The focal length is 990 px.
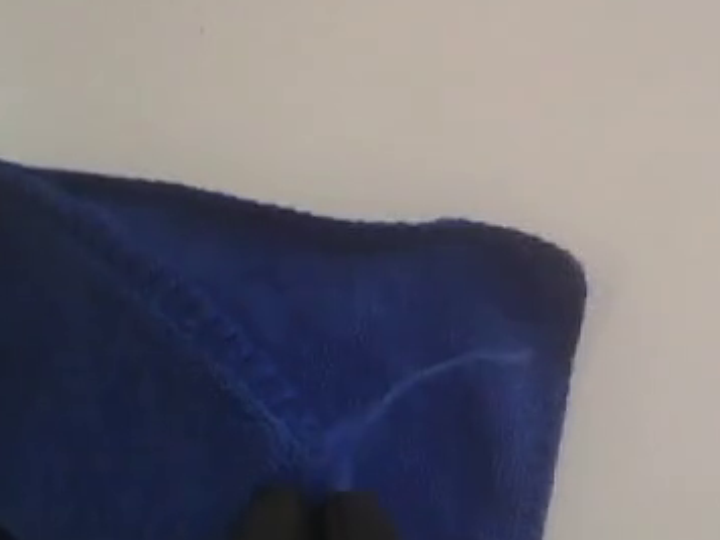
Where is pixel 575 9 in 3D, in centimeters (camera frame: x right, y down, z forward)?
(5.2, -6.4, 25.0)

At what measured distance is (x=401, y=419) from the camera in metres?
0.196

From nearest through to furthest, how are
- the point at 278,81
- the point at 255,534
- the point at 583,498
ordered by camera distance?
the point at 255,534 → the point at 583,498 → the point at 278,81

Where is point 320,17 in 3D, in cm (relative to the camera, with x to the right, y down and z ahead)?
(-1.0, -6.4, 25.7)

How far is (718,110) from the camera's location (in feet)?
0.774

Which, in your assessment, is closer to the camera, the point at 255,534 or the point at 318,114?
the point at 255,534

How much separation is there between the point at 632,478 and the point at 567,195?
0.065 m

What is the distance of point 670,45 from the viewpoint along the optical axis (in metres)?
0.244

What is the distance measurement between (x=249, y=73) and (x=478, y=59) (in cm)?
5.7

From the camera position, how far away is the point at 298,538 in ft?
0.328

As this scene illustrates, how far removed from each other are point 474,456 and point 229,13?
0.134 meters

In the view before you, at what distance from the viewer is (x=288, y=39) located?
25.6cm

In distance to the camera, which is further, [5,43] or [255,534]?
[5,43]

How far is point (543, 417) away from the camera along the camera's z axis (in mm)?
206

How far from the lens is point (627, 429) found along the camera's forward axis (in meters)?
0.211

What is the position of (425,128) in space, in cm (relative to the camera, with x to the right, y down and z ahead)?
(1.6, -3.4, 24.2)

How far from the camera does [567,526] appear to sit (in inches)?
8.05

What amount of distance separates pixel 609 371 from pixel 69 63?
15.6 centimetres

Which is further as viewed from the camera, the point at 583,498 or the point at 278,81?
the point at 278,81

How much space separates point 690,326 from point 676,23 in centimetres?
7.6

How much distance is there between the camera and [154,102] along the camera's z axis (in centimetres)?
25.2

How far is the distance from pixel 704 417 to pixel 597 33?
96 millimetres

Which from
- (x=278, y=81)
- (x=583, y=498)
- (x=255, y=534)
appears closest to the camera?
(x=255, y=534)
